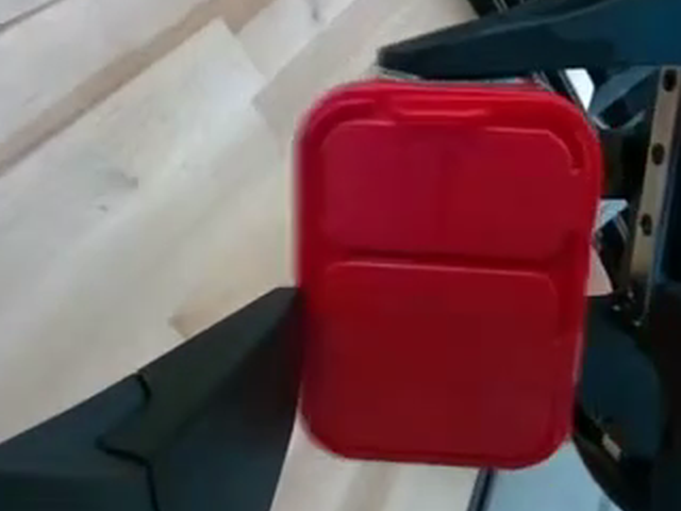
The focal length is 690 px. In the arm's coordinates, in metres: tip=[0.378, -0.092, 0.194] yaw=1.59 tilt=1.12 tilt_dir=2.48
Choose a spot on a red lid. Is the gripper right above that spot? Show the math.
Red lid: at (445, 262)
Where the gripper would land: (482, 312)
Offset right in the image ≈ -0.009 m
Offset up in the image ≈ 0.006 m
Image right, in the arm's axes = (cos(yaw), sin(yaw)) = (cos(1.59), sin(1.59)) = (-0.019, 1.000)
Image up, in the arm's axes = (-sin(yaw), cos(yaw)) = (-1.000, -0.019)
Move = offset right · image right + offset up · image up = -0.009 · (-0.019, 1.000) + 0.006 · (-1.000, -0.019) = (-0.006, -0.009) m
New position = tip + move = (0.378, -0.092) + (-0.006, -0.009) = (0.372, -0.101) m
Distance to move = √((-0.006)² + (-0.009)²) = 0.011 m
Lined up (within 0.02 m)? 0.011 < 0.02, so yes
